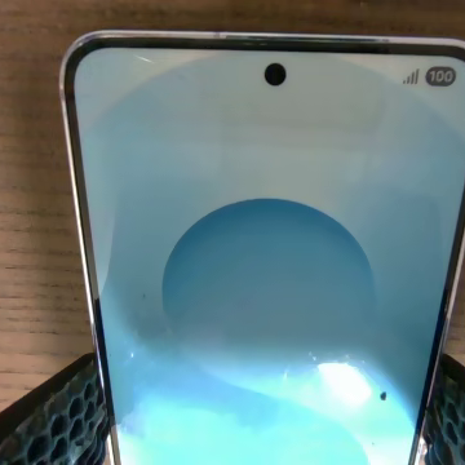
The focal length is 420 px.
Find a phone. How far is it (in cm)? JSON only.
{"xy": [275, 150], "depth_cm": 7.0}
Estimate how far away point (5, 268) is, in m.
0.087
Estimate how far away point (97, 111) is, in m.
0.069
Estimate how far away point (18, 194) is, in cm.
8.1
